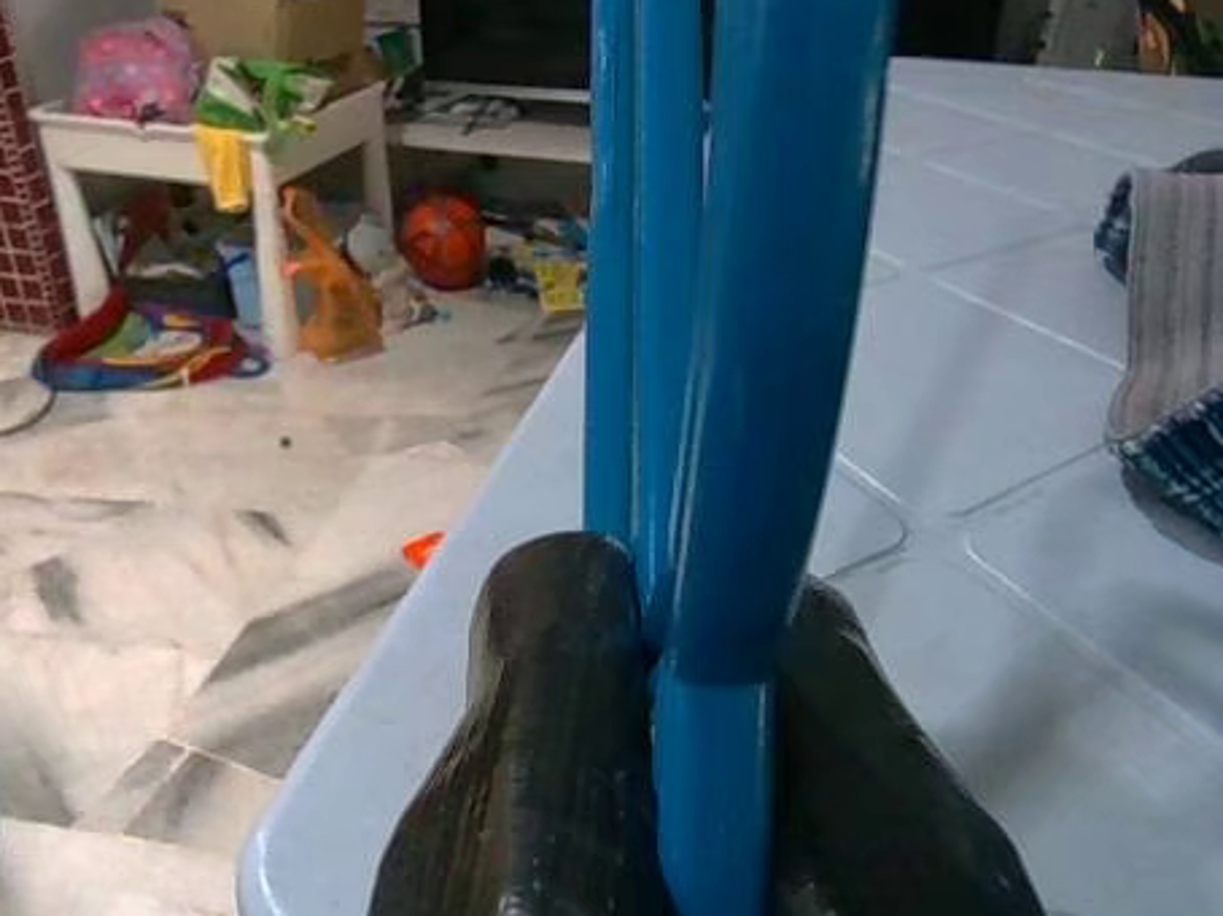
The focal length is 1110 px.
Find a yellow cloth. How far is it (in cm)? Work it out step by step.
Position in the image: (219, 146)
Endpoints: (218, 128), (240, 211)
Size in the image = √((240 - 218)² + (211 - 128)²) = 86 px
Physical size ≈ 13.1 cm
Depth = focal length · physical size / size in the image = 1110 · 13.1 / 86 = 169.1 cm
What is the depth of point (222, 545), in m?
1.503
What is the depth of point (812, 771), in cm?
6.5
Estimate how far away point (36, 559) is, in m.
1.472
